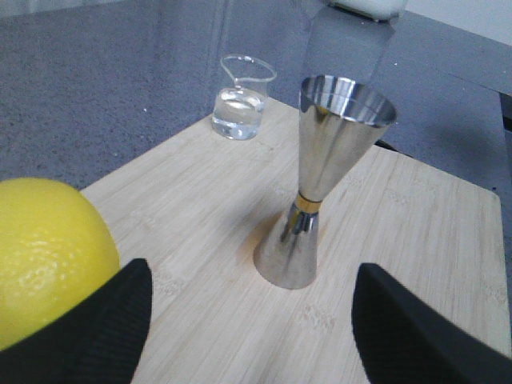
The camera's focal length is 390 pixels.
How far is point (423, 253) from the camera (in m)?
0.293
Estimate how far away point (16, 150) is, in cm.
30.6
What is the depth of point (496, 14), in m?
1.139
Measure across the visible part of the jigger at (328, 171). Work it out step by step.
Physical size ≈ 12.4 cm
Opposite edges: (296, 289), (354, 81)
Apparent size = √((354 − 296)² + (289 − 81)²) = 216 px
